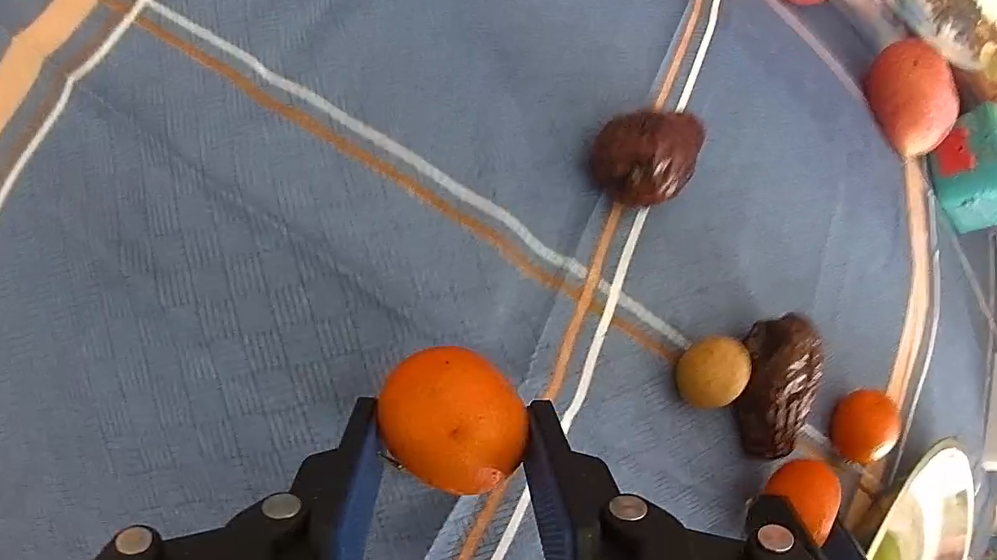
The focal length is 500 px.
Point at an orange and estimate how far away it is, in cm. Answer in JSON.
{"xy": [450, 414], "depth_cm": 9.7}
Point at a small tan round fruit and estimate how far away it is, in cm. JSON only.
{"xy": [713, 370], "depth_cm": 14.3}
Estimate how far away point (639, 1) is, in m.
0.184
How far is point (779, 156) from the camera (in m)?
0.188
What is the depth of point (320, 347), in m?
0.134
